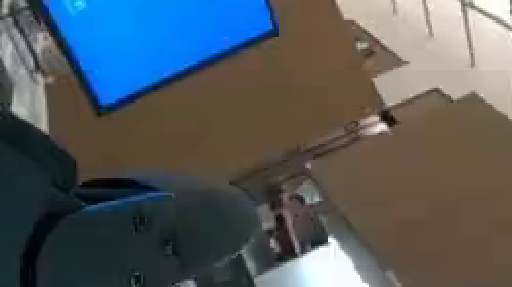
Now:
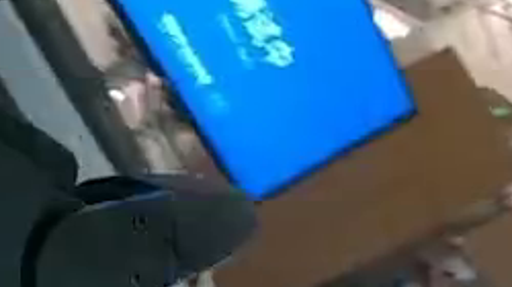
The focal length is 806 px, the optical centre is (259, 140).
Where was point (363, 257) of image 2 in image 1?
[217, 176]
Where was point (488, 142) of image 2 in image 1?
[348, 74]
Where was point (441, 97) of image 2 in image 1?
[305, 24]
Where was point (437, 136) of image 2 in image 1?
[299, 63]
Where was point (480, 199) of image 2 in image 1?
[334, 128]
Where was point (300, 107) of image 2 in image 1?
[161, 16]
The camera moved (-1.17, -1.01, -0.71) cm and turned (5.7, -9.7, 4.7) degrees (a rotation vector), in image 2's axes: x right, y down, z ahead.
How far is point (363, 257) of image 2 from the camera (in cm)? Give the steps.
Match in image 1: (217, 176)
Lens distortion: small
Without the rotation = (217, 176) rotated by (-5.7, 9.7, -4.7) degrees = (361, 255)
Parallax in x = 361 - 363 = -2 px, too small to triangulate
Depth ≈ 358.5 cm
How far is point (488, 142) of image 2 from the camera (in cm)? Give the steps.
Match in image 1: (348, 74)
Lens distortion: small
Without the rotation = (348, 74) rotated by (-5.7, 9.7, -4.7) degrees = (487, 141)
Parallax in x = 487 - 488 = -1 px, too small to triangulate
Depth ≈ 375.2 cm
